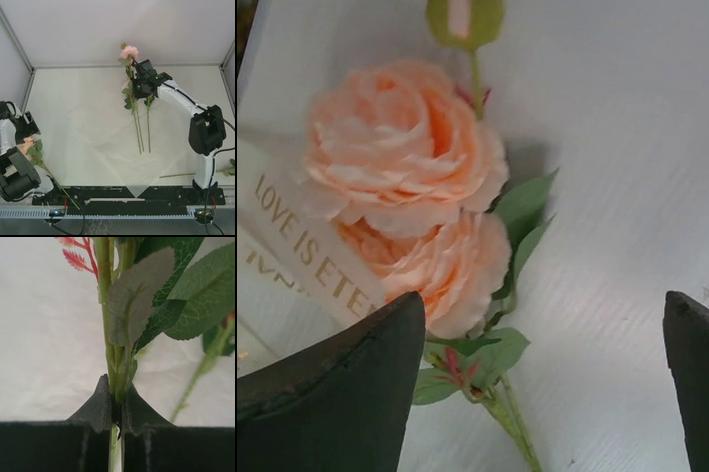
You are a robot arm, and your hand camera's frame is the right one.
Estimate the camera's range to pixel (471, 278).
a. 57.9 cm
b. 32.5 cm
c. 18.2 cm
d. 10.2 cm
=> c.
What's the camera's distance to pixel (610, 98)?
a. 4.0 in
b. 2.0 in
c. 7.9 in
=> c.
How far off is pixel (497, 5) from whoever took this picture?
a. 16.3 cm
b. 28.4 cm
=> a.
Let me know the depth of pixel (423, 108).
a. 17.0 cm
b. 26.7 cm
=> a.
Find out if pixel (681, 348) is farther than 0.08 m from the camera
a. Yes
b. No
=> a.
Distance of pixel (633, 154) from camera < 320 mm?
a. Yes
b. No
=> a.
